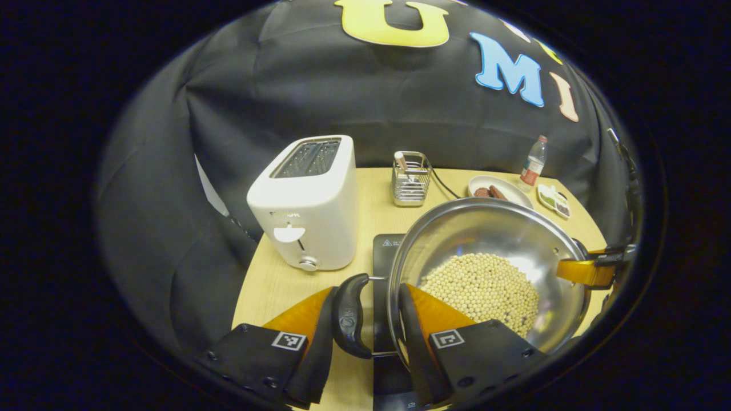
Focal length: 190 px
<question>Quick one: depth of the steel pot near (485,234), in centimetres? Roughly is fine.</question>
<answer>23 centimeters</answer>
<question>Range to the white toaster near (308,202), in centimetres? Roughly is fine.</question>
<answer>19 centimeters</answer>
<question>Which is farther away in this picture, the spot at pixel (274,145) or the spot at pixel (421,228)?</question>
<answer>the spot at pixel (274,145)</answer>
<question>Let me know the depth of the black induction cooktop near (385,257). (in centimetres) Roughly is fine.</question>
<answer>26 centimeters</answer>
